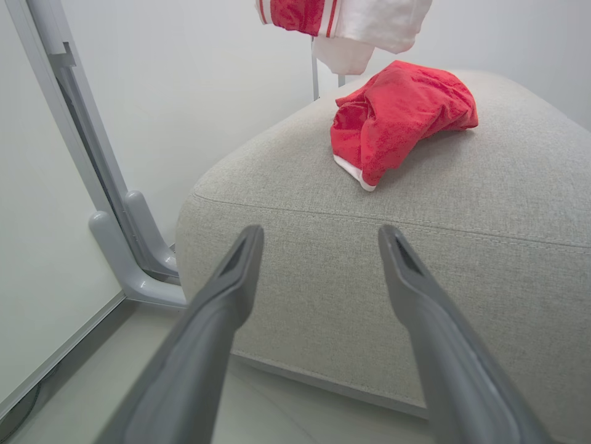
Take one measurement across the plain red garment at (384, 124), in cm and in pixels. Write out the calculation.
Real size: about 16.2 cm
Edges: (334, 156), (458, 79)
Size in the image = sqrt((458 - 334)^2 + (156 - 79)^2) = 146 px
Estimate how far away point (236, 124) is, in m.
0.866
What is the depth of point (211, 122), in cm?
76.1
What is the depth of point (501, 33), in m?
1.087
